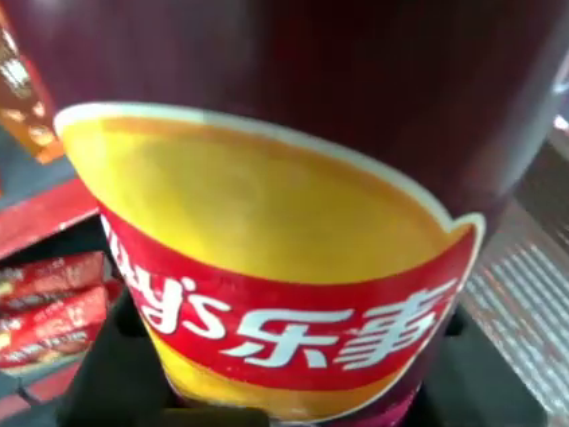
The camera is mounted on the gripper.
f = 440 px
Prompt: Depth to point (26, 396), please. I need it in cm.
Response: 73.9 centimeters

Prompt: Now find how far point (565, 217) is from point (4, 393). I need it in cm.
Response: 87.8 centimeters

Prompt: Can you measure point (61, 187) to point (26, 396), in cm?
Response: 54.0 centimeters

Prompt: Point (4, 393) or point (565, 217): which one is nearer the camera?
Response: point (565, 217)

Prompt: Which one is less deep in the scene, point (61, 187) or point (554, 256)?
Response: point (61, 187)

Prompt: Need the farther of point (26, 216) and point (43, 396) from the camera.
Response: point (43, 396)

